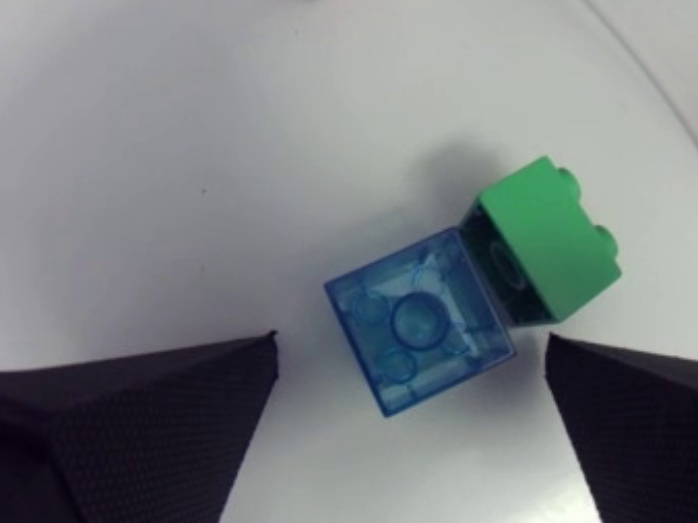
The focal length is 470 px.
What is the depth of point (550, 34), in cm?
14.5
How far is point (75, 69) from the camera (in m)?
0.130
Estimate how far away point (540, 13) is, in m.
0.146
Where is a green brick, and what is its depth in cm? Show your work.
Pixel: (544, 253)
Edge pixels: (499, 182), (579, 306)
Size in pixels = sqrt((579 - 499)**2 + (306 - 182)**2) = 148 px
Real size ~ 3.1 cm
Distance = focal length * real size / size in pixels = 470 * 3.1 / 148 = 9.8 cm
